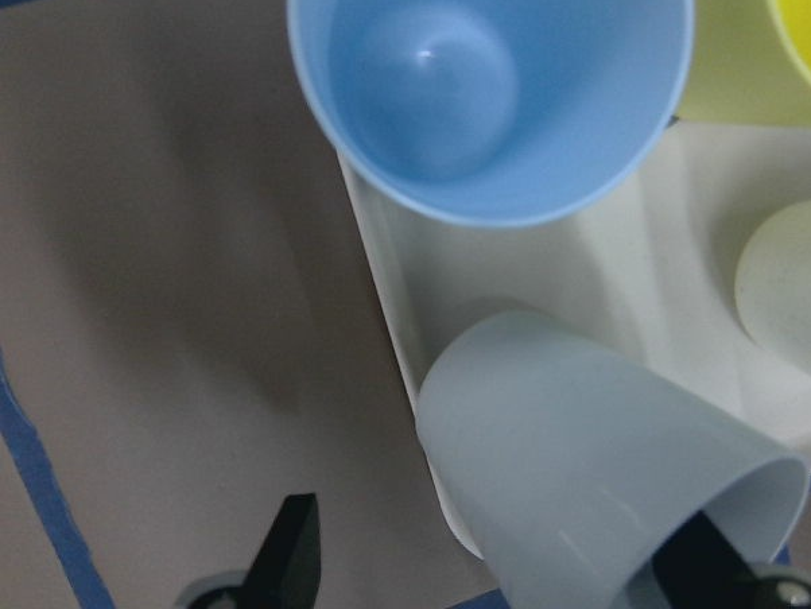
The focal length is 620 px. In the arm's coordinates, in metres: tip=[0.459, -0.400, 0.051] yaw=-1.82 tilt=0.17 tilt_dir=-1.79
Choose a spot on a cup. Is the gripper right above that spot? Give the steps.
Cup: at (495, 93)
Going straight down, the gripper lands at: (483, 512)
Offset right in the picture ~ 0.015 m
Offset up in the picture ~ 0.112 m
Picture right, in the arm's axes = (cos(yaw), sin(yaw)) = (cos(-1.82), sin(-1.82)) = (-0.247, -0.969)
Picture up, in the arm's axes = (-sin(yaw), cos(yaw)) = (0.969, -0.247)
Move = offset right * picture right + offset up * picture up = 0.015 * (-0.247, -0.969) + 0.112 * (0.969, -0.247) = (0.105, -0.042) m
Goal = tip + move = (0.459, -0.400) + (0.105, -0.042) = (0.564, -0.442) m
Length of the move = sqrt(0.105**2 + (-0.042)**2) = 0.113 m
Lined up (within 0.02 m)? 0.113 >= 0.02, so no
